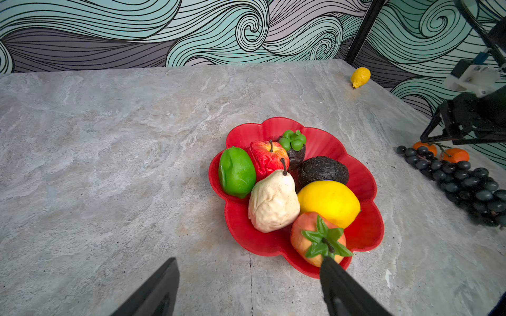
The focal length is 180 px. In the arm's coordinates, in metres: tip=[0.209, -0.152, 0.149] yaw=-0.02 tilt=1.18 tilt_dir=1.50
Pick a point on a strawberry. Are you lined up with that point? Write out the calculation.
Strawberry: pixel (317, 237)
Going straight down, the gripper lands at: (230, 298)
Offset right in the picture ≈ 0.084 m
Offset up in the picture ≈ 0.042 m
Picture right, in the arm's axes = (cos(yaw), sin(yaw)) = (cos(-0.02), sin(-0.02)) = (1.000, -0.020)
Picture up, in the arm's axes = (-sin(yaw), cos(yaw)) = (0.020, 1.000)
Move = offset right × picture right + offset up × picture up = 0.084 × (1.000, -0.020) + 0.042 × (0.020, 1.000) = (0.085, 0.040) m
Target = tip + move = (0.209, -0.152) + (0.085, 0.040) = (0.294, -0.112) m
Distance to move = √(0.085² + 0.040²) = 0.094 m
Lined up (within 0.02 m)? 0.094 ≥ 0.02, so no
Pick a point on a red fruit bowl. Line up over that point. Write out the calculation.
Red fruit bowl: pixel (364, 235)
Going straight down, the gripper lands at: (230, 298)
Offset right in the picture ≈ 0.167 m
Offset up in the picture ≈ 0.059 m
Picture right, in the arm's axes = (cos(yaw), sin(yaw)) = (cos(-0.02), sin(-0.02)) = (1.000, -0.020)
Picture up, in the arm's axes = (-sin(yaw), cos(yaw)) = (0.020, 1.000)
Move = offset right × picture right + offset up × picture up = 0.167 × (1.000, -0.020) + 0.059 × (0.020, 1.000) = (0.168, 0.056) m
Target = tip + move = (0.209, -0.152) + (0.168, 0.056) = (0.377, -0.096) m
Distance to move = √(0.168² + 0.056²) = 0.177 m
Already lined up (within 0.02 m)? 0.177 ≥ 0.02, so no
